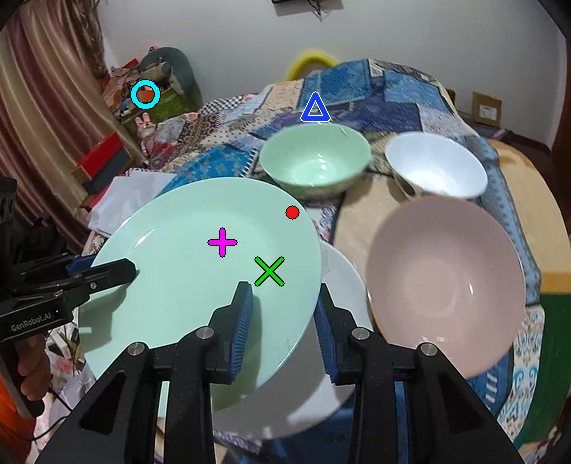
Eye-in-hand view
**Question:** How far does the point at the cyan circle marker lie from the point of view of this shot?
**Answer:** Roughly 1141 millimetres.

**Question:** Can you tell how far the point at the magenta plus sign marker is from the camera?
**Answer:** Roughly 159 millimetres.

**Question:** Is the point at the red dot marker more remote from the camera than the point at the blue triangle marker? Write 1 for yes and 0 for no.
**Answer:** 0

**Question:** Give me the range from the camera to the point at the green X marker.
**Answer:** Roughly 134 millimetres.

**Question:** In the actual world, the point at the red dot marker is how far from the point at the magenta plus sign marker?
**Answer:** Roughly 53 millimetres.

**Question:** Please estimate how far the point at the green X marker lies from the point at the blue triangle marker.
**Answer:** Roughly 673 millimetres.

